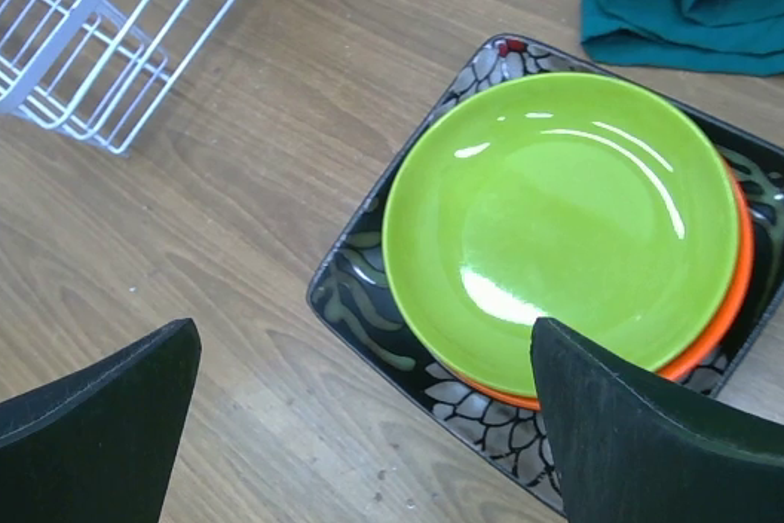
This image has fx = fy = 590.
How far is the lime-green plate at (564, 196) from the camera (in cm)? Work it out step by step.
Real size ~ 14.9 cm
Opposite edges: (386, 267), (732, 193)
Size in pixels = sqrt((732 - 386)**2 + (267 - 193)**2) = 354 px
Depth = focal length * real size / size in pixels = 590 * 14.9 / 354 = 24.8 cm
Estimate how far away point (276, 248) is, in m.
0.366
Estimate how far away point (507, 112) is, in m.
0.283
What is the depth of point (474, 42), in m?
0.362
